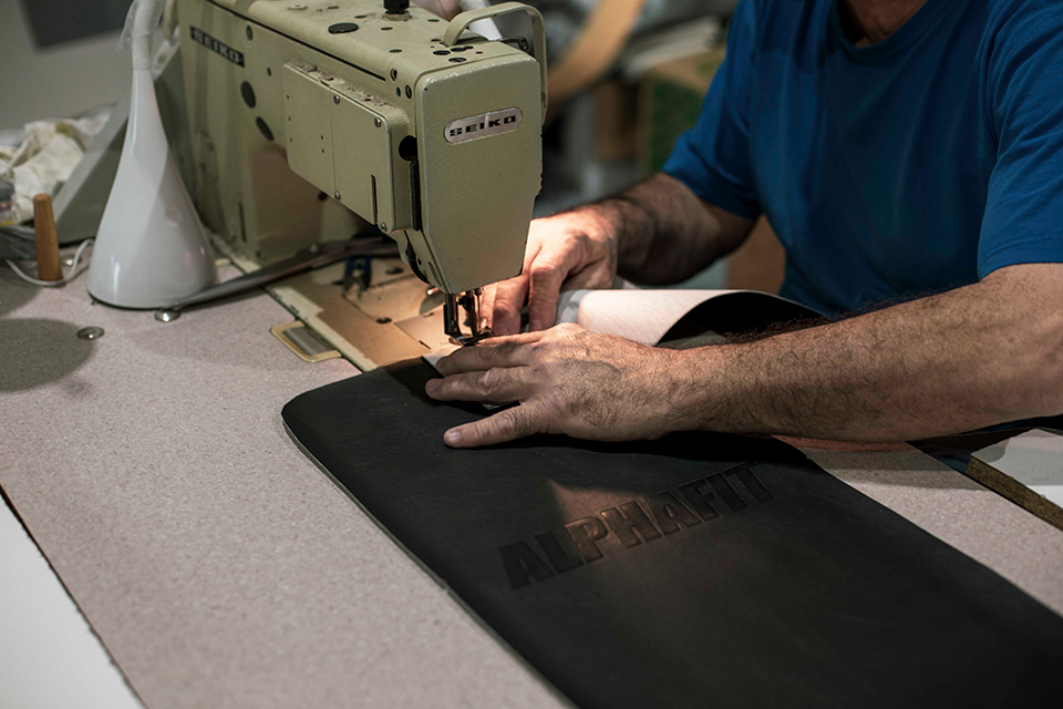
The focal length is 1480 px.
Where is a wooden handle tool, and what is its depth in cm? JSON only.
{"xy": [45, 239], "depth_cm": 142.3}
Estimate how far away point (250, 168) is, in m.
1.418
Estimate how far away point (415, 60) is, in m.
1.133
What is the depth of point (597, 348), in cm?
122.8
